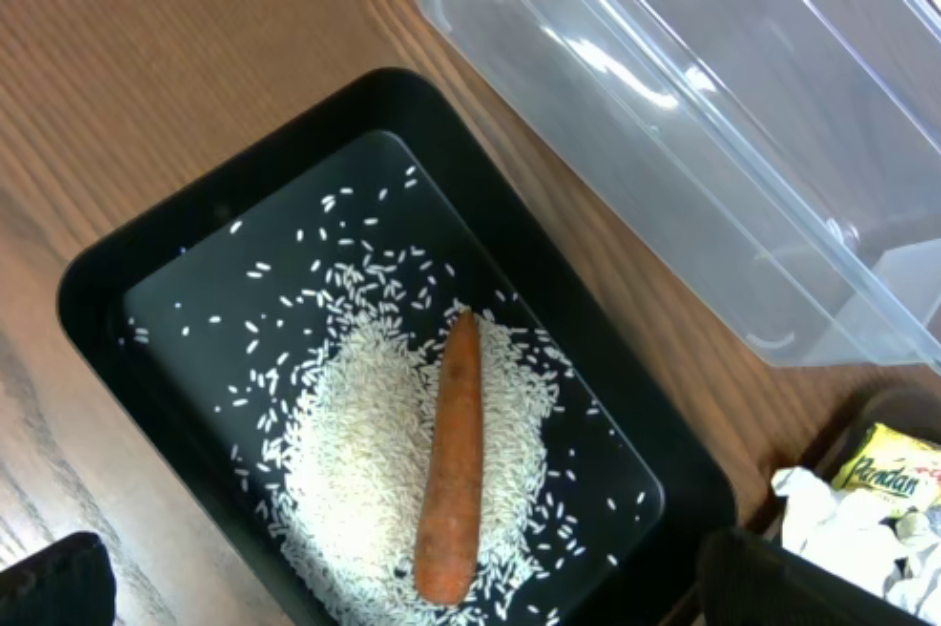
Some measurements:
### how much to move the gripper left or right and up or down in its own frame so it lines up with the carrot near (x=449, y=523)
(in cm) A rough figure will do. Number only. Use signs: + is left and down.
-2, 11

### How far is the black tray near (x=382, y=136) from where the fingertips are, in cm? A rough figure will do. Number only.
25

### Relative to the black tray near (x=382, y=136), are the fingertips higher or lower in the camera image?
lower

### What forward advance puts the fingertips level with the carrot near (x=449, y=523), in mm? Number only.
133

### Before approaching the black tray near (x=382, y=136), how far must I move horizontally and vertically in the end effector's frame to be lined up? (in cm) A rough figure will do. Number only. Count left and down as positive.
1, -3

